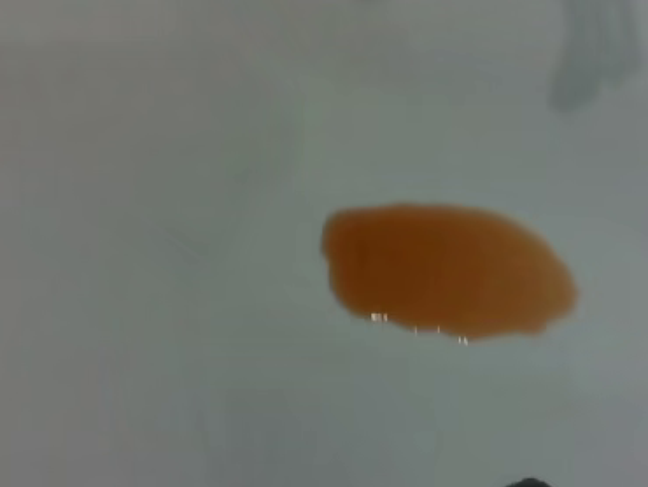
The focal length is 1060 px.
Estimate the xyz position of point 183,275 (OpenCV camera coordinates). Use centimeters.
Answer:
(-3.4, 0.8, 25.7)

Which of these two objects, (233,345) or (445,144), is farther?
(445,144)

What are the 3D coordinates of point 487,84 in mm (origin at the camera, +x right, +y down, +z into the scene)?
(48, -46, 317)

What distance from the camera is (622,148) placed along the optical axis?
31.5cm

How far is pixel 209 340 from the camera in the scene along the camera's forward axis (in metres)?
0.249

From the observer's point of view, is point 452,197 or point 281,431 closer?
point 281,431

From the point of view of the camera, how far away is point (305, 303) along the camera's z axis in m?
0.260

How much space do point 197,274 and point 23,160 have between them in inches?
2.04

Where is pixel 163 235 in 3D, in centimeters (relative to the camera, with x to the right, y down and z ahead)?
(-3.9, -0.2, 26.2)

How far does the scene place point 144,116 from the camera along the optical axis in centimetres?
28.0

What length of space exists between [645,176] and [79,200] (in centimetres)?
16.0

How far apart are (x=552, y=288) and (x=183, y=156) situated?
0.102 m

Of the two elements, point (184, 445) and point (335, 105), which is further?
point (335, 105)

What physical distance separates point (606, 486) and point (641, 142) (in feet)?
0.368

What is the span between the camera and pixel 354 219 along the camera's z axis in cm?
27.8

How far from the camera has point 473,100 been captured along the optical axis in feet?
1.023

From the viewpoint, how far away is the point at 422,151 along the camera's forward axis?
0.973ft

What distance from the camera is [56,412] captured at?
0.757 feet

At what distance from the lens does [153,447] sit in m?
0.231

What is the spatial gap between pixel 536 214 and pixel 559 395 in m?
0.055

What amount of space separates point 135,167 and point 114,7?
0.179 ft
